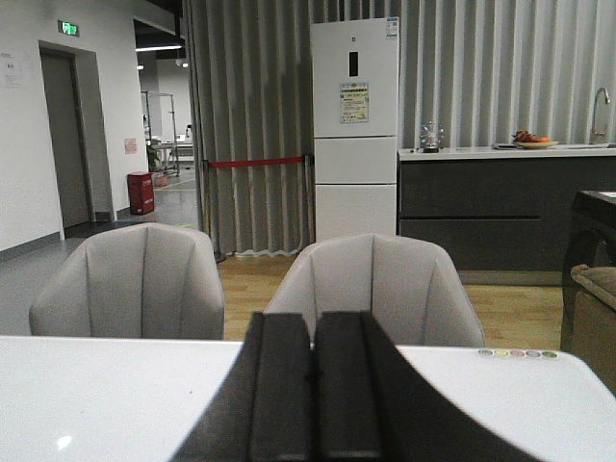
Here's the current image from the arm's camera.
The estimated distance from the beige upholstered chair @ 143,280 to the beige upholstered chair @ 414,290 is 702 mm.
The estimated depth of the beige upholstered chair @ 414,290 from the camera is 1041 mm.
